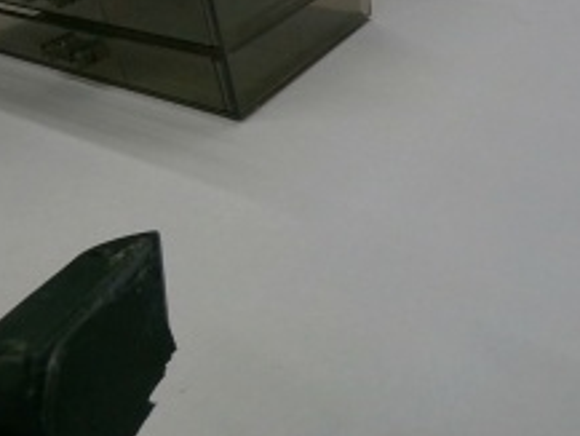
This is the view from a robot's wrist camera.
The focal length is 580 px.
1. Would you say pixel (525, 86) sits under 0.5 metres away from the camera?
Yes
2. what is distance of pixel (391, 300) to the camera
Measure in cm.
19.2 centimetres
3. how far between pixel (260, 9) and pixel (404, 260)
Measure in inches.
5.8 inches
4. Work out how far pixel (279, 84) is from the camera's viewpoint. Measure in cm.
30.7 centimetres
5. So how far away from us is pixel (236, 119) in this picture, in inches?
11.5 inches
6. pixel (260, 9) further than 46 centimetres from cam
No
